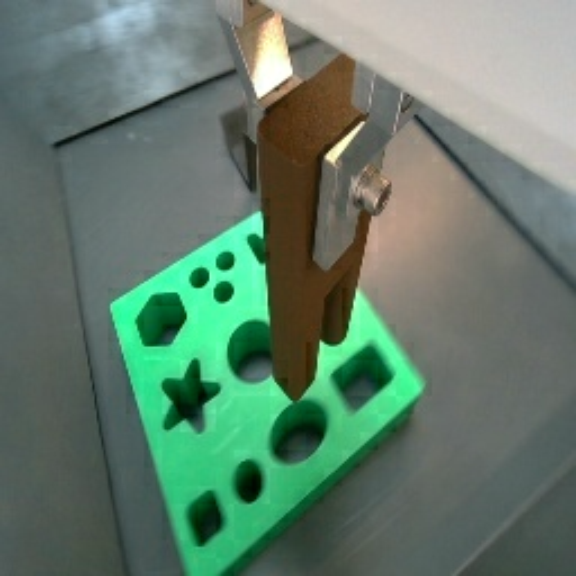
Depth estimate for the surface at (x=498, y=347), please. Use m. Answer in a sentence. The surface at (x=498, y=347) sits about 0.392 m away.
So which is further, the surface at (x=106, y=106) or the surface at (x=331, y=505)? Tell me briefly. Farther: the surface at (x=106, y=106)
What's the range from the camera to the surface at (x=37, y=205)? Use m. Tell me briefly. 0.462 m.
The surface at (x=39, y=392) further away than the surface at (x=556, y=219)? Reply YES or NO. NO.
